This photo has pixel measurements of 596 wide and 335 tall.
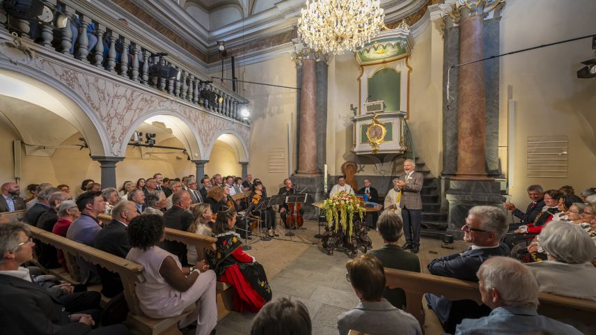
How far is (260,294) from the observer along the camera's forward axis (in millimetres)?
2549

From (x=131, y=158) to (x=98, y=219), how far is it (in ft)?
20.8

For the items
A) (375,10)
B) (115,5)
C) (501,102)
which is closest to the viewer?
(375,10)

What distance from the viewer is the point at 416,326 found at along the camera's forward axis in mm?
1180

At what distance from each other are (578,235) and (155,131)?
9.84 m

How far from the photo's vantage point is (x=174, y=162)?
10688 millimetres

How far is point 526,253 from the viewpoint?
304cm

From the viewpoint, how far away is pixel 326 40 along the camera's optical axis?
17.6 ft

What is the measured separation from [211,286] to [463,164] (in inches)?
227

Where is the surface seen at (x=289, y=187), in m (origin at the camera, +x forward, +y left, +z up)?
(6.48, 0.22, -0.53)

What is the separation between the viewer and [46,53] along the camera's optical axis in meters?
3.40

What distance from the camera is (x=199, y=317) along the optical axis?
2043 millimetres

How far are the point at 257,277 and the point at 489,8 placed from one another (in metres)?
7.48

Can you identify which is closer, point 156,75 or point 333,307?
point 333,307

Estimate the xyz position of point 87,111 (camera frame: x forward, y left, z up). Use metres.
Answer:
(3.94, 3.49, 0.92)

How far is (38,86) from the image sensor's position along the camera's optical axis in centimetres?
349

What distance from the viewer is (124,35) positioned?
15.0 ft

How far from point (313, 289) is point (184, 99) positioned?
17.4ft

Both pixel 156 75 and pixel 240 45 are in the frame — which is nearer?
pixel 156 75

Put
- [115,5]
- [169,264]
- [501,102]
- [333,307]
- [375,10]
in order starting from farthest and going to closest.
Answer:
1. [115,5]
2. [501,102]
3. [375,10]
4. [333,307]
5. [169,264]

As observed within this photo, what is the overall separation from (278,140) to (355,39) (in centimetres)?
472

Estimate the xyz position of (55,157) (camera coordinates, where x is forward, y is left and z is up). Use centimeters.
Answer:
(680, 694, 28)

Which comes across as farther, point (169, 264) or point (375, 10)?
point (375, 10)
